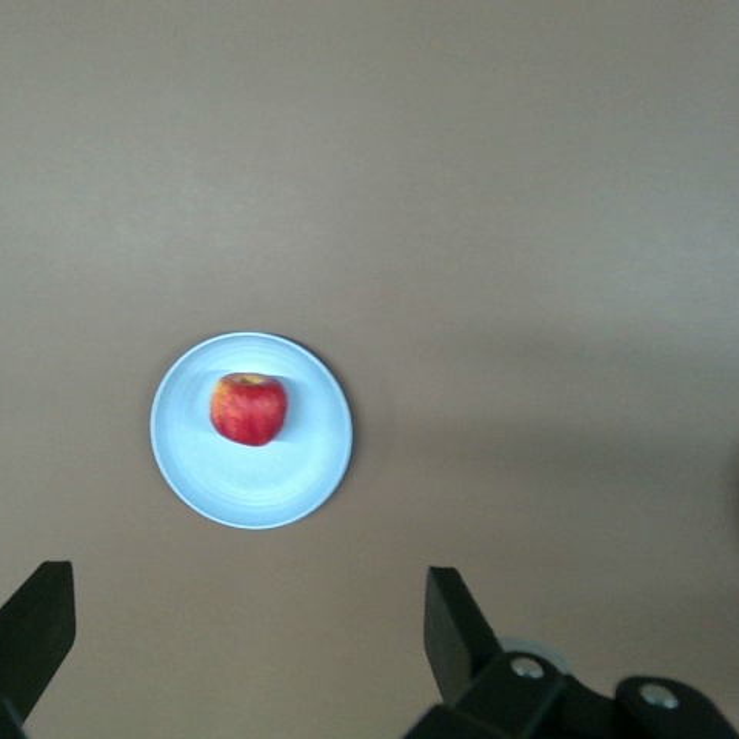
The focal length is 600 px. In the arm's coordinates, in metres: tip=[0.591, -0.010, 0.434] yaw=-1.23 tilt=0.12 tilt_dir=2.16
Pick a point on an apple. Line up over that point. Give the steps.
Apple: at (247, 399)
Where the gripper would land: (328, 388)
Offset right in the picture: about -0.070 m
Offset up in the picture: about -0.003 m
Picture right, in the arm's axes = (cos(yaw), sin(yaw)) = (cos(-1.23), sin(-1.23)) = (0.334, -0.942)
Picture up, in the arm's axes = (-sin(yaw), cos(yaw)) = (0.942, 0.334)
Move = offset right * picture right + offset up * picture up = -0.070 * (0.334, -0.942) + (-0.003) * (0.942, 0.334) = (-0.026, 0.065) m
New position = tip + move = (0.591, -0.010) + (-0.026, 0.065) = (0.565, 0.055) m
Distance to move = sqrt((-0.026)^2 + 0.065^2) = 0.070 m
Lined up before moving (within 0.02 m)? 0.070 >= 0.02, so no
